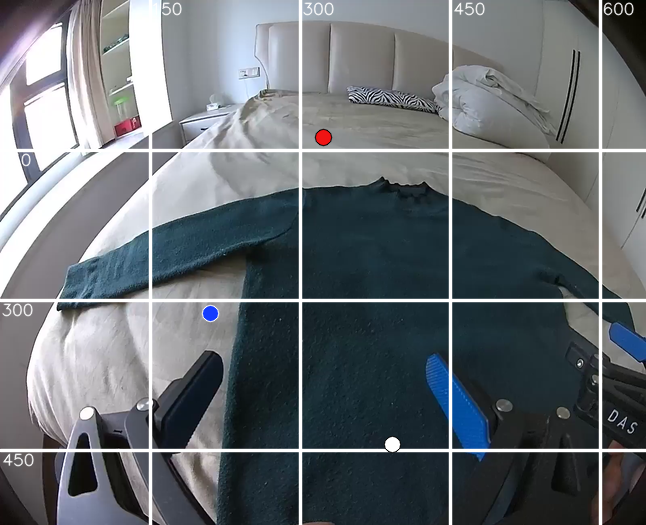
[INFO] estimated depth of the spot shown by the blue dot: 25.9 cm
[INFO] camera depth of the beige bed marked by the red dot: 67.4 cm
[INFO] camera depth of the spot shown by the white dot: 17.5 cm
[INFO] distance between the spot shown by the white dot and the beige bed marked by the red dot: 76.7 cm
